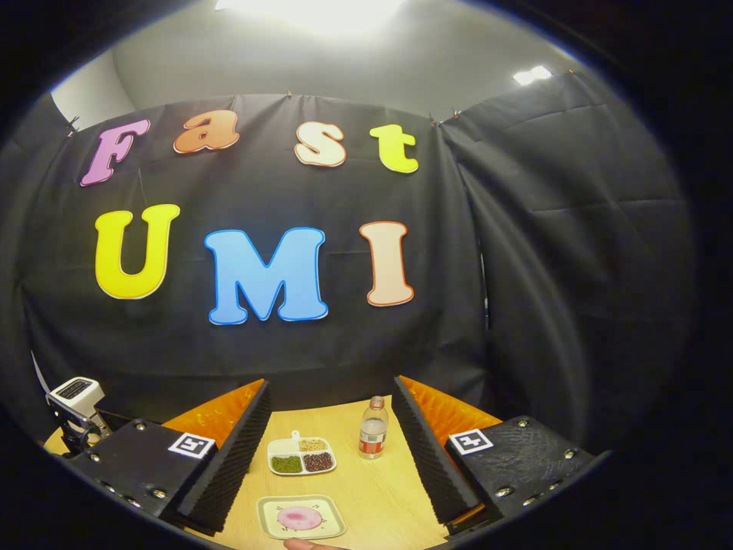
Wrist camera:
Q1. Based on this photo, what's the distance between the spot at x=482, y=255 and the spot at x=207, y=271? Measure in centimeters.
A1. 86.8 centimeters

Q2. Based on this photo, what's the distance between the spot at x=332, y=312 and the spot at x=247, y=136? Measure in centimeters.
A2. 68.1 centimeters

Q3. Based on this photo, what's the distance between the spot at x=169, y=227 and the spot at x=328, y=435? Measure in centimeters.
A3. 78.7 centimeters

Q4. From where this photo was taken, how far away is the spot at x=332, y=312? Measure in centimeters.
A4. 68.0 centimeters

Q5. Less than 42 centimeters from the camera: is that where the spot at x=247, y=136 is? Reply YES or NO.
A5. NO

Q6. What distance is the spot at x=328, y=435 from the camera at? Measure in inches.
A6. 20.7 inches

